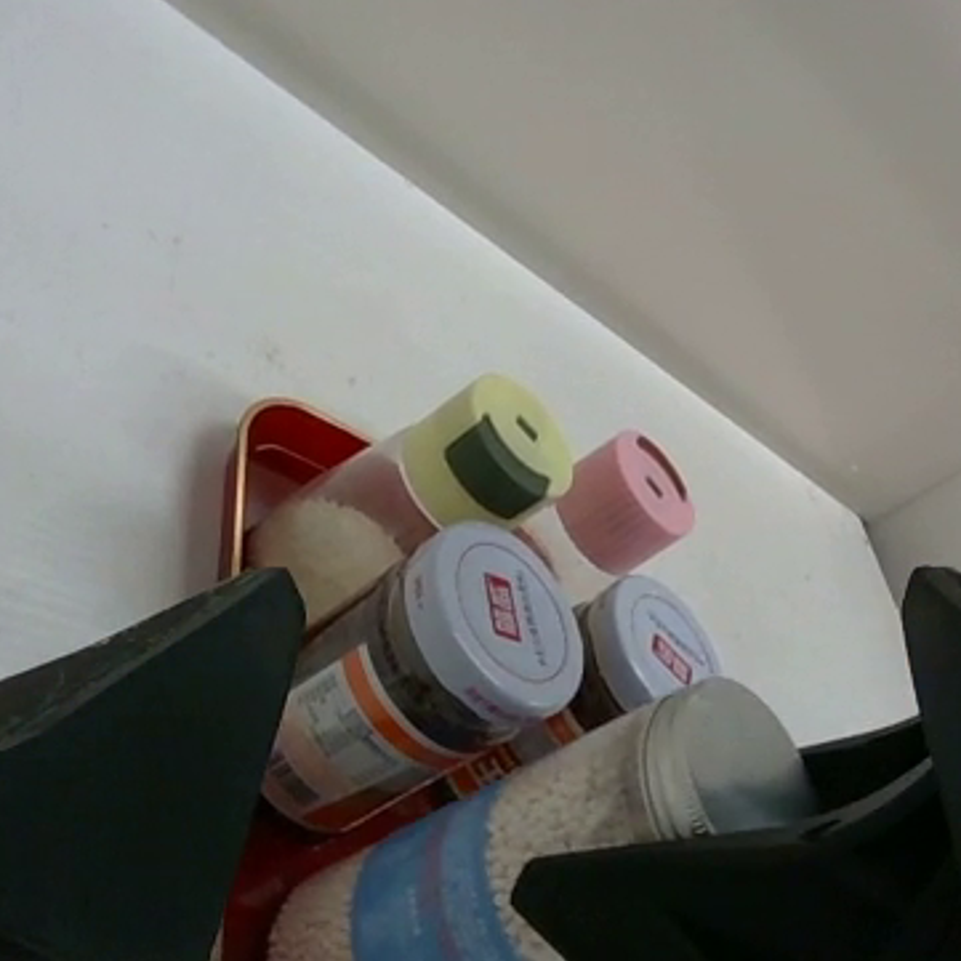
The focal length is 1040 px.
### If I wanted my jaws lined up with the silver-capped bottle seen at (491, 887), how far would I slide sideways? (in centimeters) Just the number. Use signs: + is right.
-2.7

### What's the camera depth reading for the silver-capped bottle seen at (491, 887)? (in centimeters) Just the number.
23.5

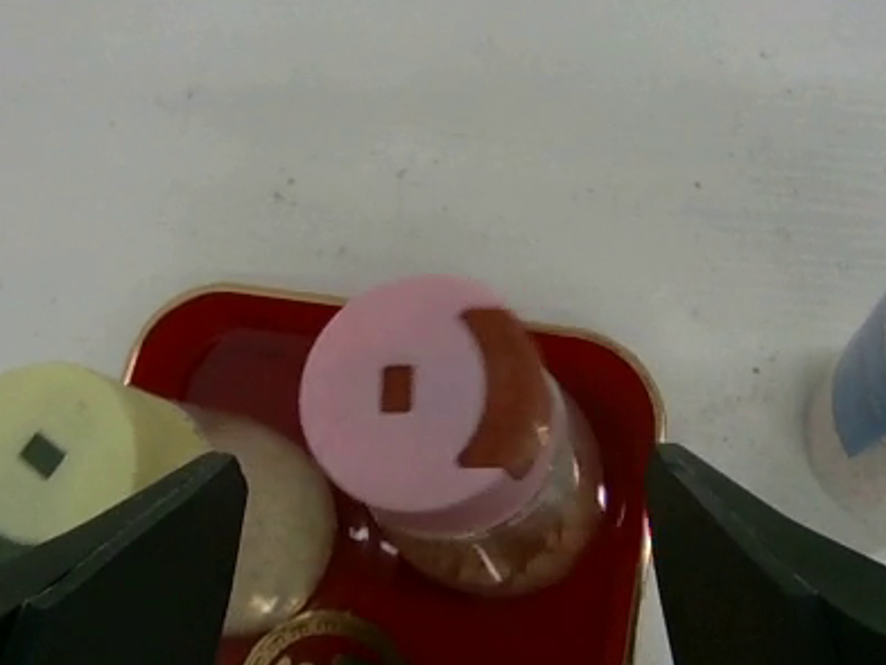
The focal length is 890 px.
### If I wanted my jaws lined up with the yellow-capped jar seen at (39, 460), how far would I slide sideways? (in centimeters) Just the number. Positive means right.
-8.1

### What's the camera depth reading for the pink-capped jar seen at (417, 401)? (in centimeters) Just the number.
16.7

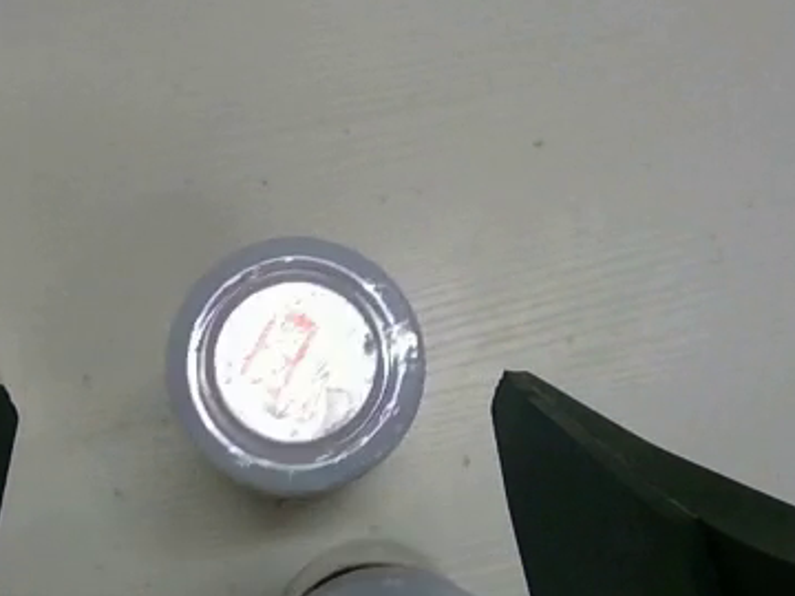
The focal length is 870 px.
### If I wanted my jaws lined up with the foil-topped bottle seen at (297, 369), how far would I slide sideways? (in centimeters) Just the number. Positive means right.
+0.9

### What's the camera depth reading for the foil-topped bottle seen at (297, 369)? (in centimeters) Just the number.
20.6

